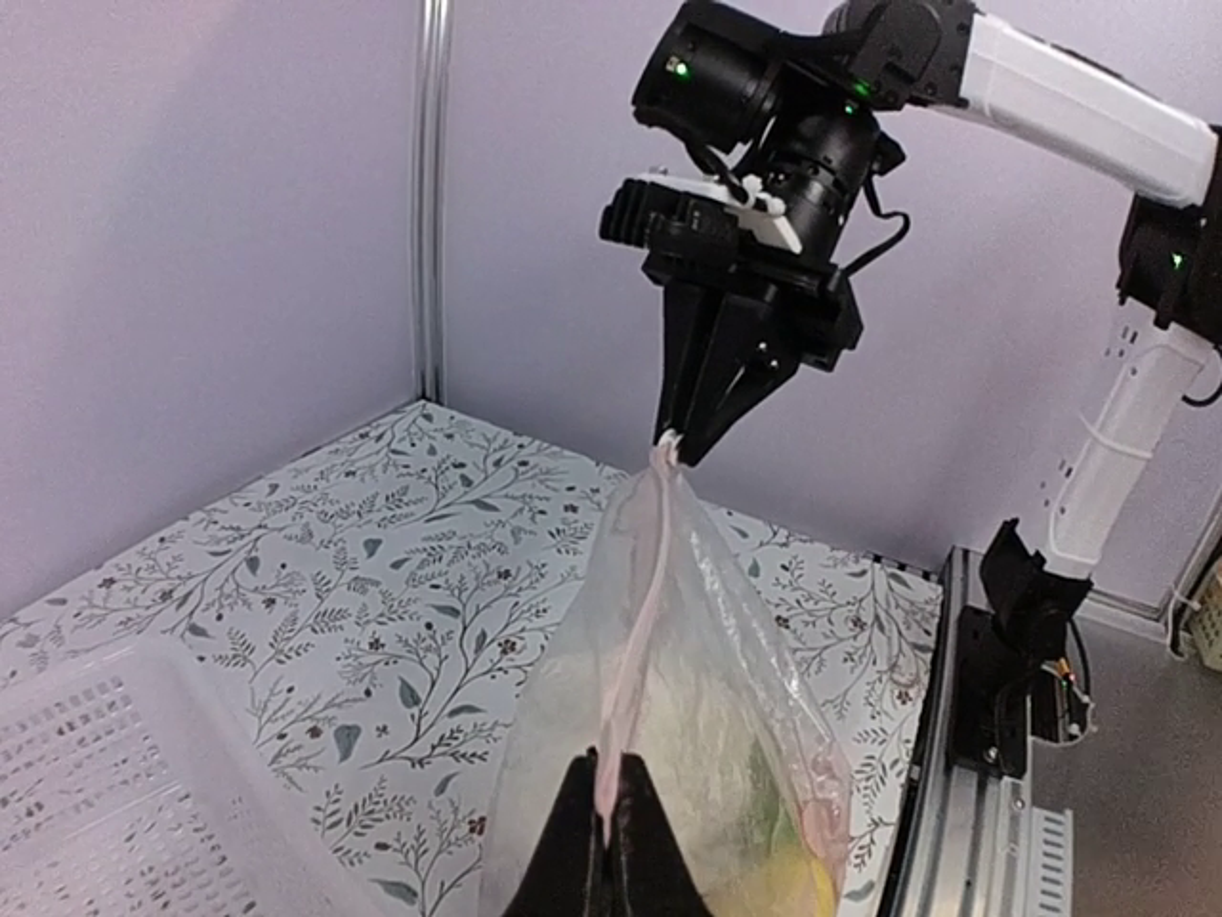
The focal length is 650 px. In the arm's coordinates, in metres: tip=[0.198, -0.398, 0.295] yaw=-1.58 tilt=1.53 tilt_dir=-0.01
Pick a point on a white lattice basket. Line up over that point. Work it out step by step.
White lattice basket: pixel (142, 807)
Spot straight below the gripper: below the image
Error right in the image: about -0.278 m
Error up in the image: about 0.106 m
Image right, in the arm's axes = (cos(yaw), sin(yaw)) = (cos(-1.58), sin(-1.58)) = (-0.009, -1.000)
Image up, in the arm's axes = (-sin(yaw), cos(yaw)) = (1.000, -0.009)
Move = error right * image right + error up * image up = -0.278 * (-0.009, -1.000) + 0.106 * (1.000, -0.009) = (0.109, 0.277) m
Target = tip + move = (0.198, -0.398) + (0.109, 0.277) = (0.307, -0.121) m
Distance to move = sqrt(0.109^2 + 0.277^2) = 0.298 m
Lined up before moving (within 0.02 m)? 0.298 >= 0.02, so no
